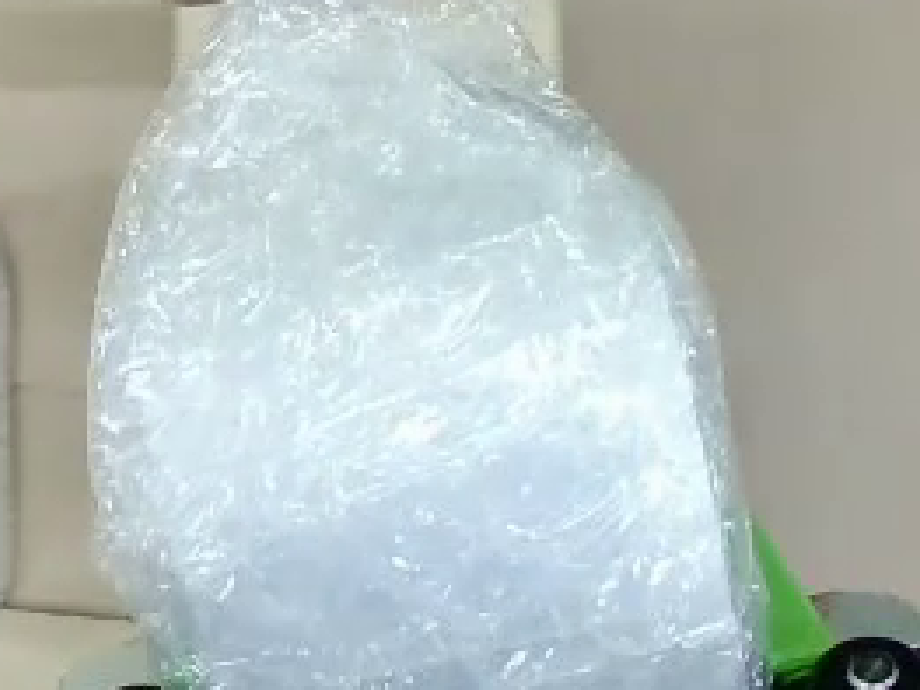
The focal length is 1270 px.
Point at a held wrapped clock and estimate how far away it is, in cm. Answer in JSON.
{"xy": [414, 446], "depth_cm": 9.5}
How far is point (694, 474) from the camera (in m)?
0.098
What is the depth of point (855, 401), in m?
0.456
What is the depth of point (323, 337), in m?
0.096
